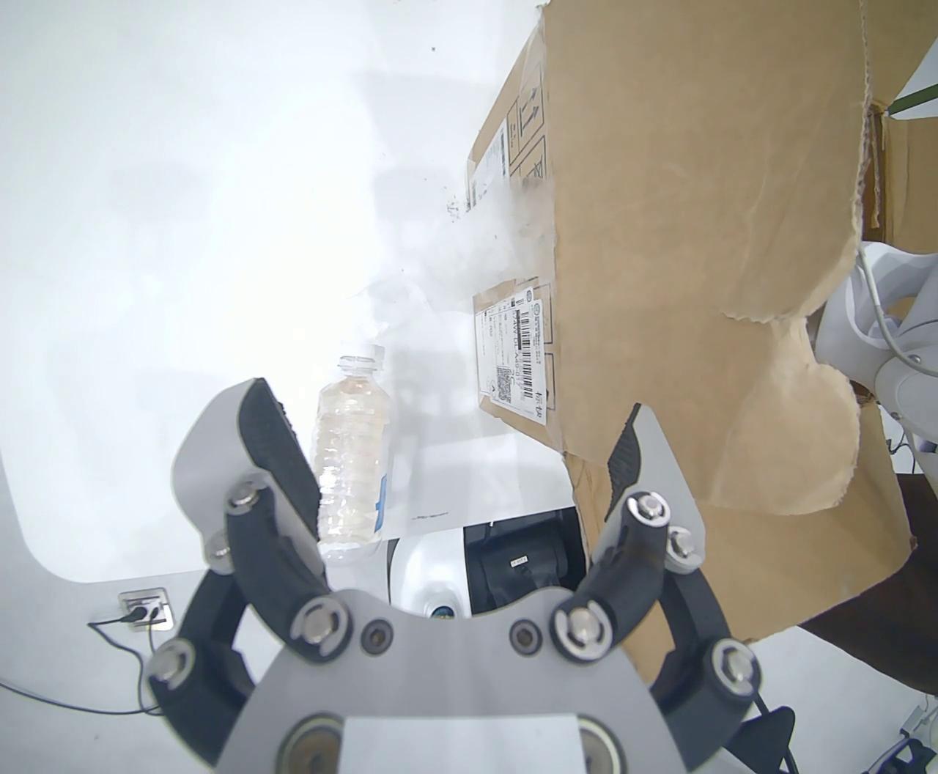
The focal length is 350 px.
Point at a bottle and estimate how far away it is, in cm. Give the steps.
Pixel: (349, 466)
Edges: (314, 453), (386, 457)
Size in the image = sqrt((386 - 314)^2 + (457 - 453)^2) = 72 px
Actual size ≈ 6.1 cm
Distance from the camera = focal length * actual size / size in the image = 350 * 6.1 / 72 = 29.7 cm
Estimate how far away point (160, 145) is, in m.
0.257
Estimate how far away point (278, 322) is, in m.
0.298
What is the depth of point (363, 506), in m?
0.292
